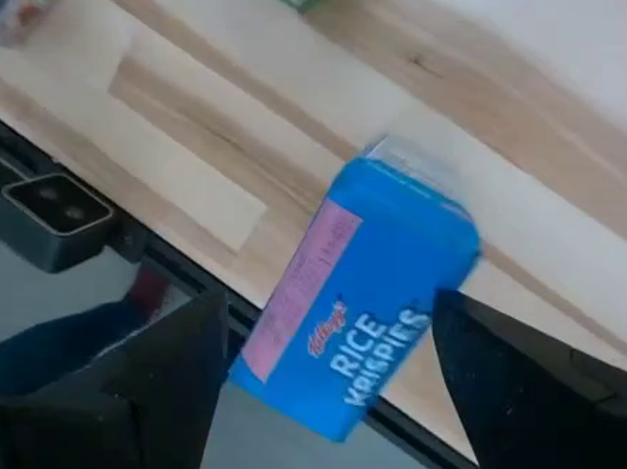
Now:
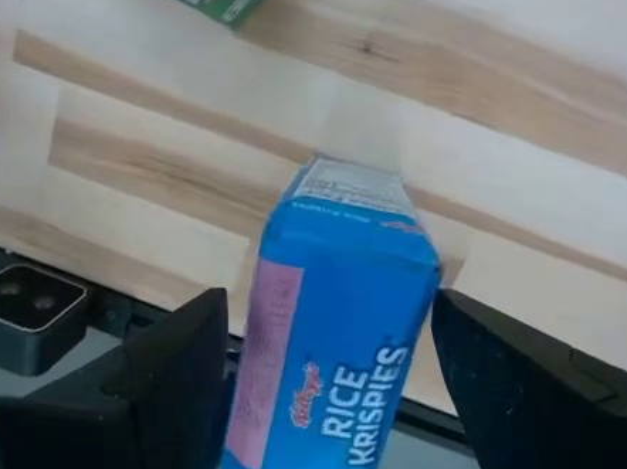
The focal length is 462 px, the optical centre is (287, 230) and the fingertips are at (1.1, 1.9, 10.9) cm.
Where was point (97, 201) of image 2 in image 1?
[141, 136]
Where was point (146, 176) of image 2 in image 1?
[190, 125]
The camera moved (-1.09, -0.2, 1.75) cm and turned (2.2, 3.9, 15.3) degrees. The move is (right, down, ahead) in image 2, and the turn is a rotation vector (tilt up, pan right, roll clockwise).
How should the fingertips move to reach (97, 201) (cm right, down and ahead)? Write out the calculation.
Match in image 1: (141, 136)
Lens distortion: small
With the camera's turn undone = (141, 136) rotated by (-2.2, -3.9, -15.3) degrees = (89, 199)
Shift in x = 89 − 97 = -8 px, too small to triangulate
Depth by eye ≈ 23.5 cm
Right of the camera = (x − centre x) × depth / focal length = (97 − 287) × 23.5 / 462 = -9.7 cm
Down from the camera = (y − centre y) × depth / focal length = (201 − 230) × 23.5 / 462 = -1.5 cm
Offset = (right, down, depth) − fingertips = (-9.7, -1.5, 23.5) − (1.1, 1.9, 10.9) = (-10.8, -3.4, 12.6) cm
Between the fingers? no
